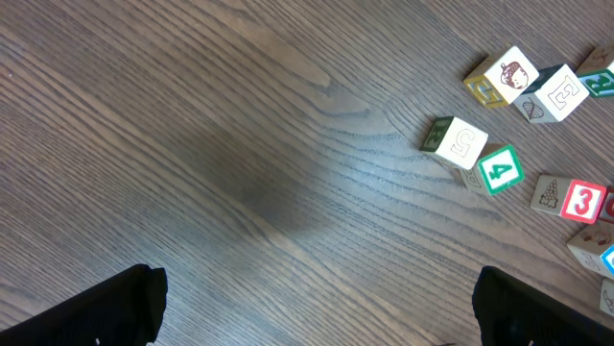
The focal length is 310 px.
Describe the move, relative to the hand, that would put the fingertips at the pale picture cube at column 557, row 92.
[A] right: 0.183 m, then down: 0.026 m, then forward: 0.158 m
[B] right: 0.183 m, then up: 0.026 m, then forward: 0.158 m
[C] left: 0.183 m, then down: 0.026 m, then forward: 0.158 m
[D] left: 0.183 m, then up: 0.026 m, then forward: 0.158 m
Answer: B
